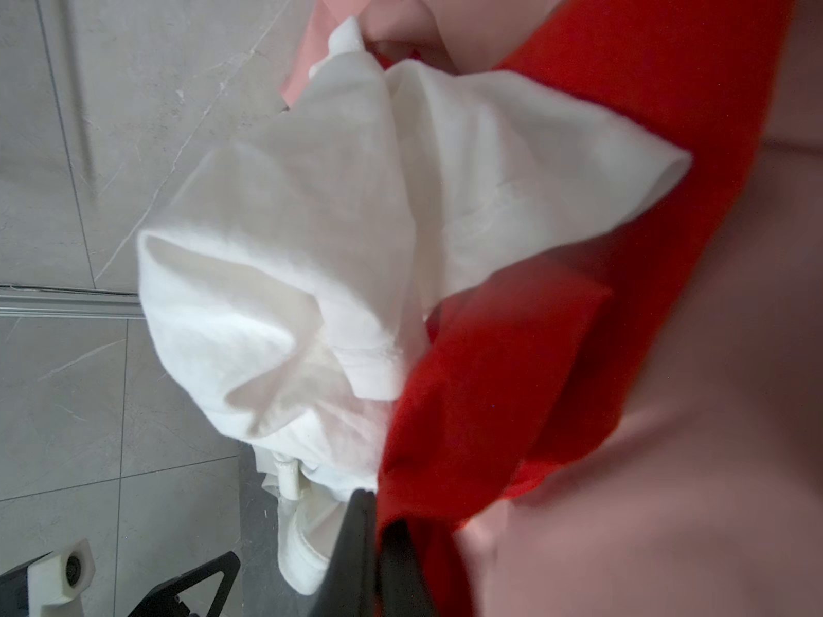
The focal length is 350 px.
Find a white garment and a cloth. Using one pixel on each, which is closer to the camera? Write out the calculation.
White garment: pixel (418, 176), depth ≈ 11.4 cm
Cloth: pixel (459, 35), depth ≈ 15.2 cm
Comparison: 11.4 < 15.2
Answer: white garment
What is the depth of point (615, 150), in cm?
8.7
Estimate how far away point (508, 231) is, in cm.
9.8
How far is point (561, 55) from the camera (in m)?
0.101
